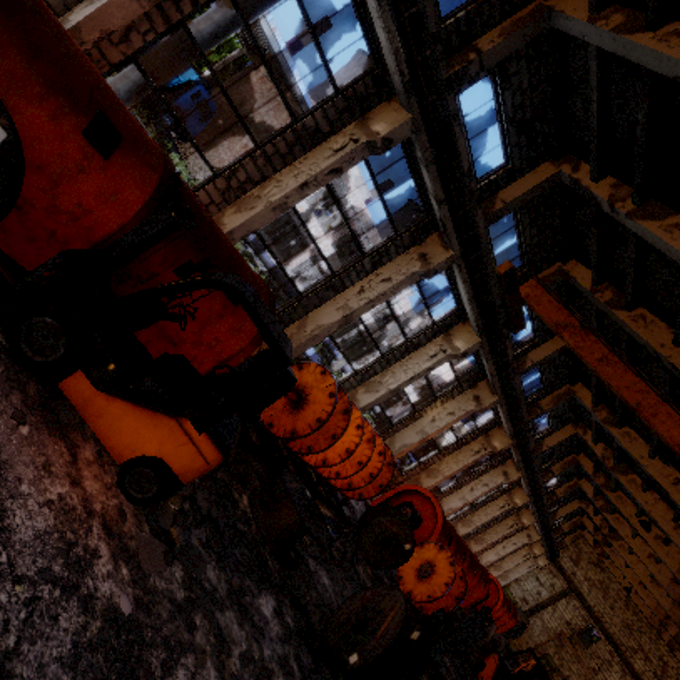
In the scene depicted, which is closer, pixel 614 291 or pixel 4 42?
pixel 4 42

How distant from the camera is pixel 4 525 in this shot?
13.1 feet

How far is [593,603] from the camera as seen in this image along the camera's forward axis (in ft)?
143

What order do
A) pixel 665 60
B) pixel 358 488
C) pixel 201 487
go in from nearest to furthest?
pixel 201 487 → pixel 665 60 → pixel 358 488

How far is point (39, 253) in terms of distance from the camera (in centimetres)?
631

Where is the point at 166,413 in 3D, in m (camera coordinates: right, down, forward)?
(-1.88, 0.79, 5.64)

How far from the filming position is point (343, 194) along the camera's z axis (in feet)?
122

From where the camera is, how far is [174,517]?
20.9ft

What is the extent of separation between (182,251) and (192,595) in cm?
437

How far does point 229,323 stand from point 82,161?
130 inches

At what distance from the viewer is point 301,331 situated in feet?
49.6

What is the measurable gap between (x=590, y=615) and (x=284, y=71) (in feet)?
148

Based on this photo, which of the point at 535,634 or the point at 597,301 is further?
the point at 535,634

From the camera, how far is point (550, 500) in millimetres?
35889

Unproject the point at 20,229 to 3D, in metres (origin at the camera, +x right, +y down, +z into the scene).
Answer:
(-3.73, -1.29, 6.04)

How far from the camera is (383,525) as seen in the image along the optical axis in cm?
1469

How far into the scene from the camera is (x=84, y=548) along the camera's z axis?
4.64 metres

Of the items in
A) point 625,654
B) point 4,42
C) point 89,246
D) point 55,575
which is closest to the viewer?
point 55,575

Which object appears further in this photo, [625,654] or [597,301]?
[625,654]

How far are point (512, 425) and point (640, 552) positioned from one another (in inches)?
636

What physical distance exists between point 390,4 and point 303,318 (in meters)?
8.13

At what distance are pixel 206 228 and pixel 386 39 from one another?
5.34 m

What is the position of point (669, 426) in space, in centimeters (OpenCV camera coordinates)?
(810, 215, 1372)
